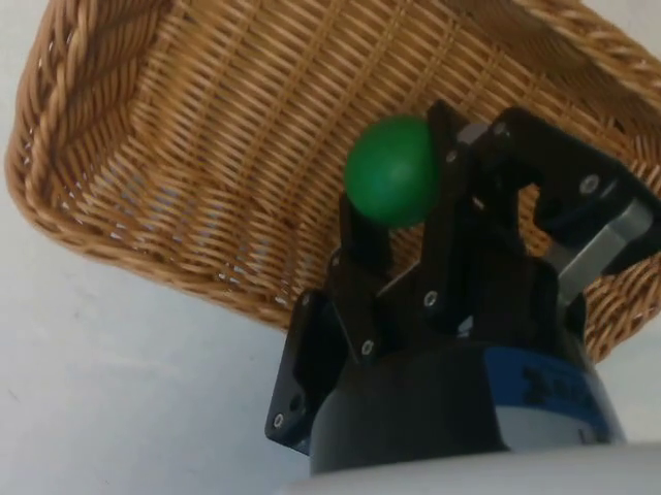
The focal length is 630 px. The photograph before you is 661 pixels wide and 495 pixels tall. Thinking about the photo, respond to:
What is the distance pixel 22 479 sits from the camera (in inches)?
17.63

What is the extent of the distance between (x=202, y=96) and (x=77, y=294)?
0.15 meters

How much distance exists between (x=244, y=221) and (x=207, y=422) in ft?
0.60

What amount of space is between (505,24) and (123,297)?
0.814 feet

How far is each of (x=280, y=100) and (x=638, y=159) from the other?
173 millimetres

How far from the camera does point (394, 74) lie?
0.28m

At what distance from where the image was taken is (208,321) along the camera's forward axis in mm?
377

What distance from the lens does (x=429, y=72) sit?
0.28m

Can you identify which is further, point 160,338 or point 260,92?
point 160,338

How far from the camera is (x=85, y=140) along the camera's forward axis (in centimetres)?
26.2

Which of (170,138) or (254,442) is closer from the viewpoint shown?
(170,138)

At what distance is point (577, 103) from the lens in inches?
11.35

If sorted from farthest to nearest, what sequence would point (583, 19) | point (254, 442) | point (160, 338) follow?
point (254, 442)
point (160, 338)
point (583, 19)

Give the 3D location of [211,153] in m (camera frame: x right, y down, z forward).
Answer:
(-0.058, -0.050, 0.299)

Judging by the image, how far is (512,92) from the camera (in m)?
0.29

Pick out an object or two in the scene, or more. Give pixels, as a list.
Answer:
- green ball (387, 171)

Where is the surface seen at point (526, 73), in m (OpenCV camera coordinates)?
(0.086, -0.082, 0.281)

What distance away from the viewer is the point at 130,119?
0.28 metres
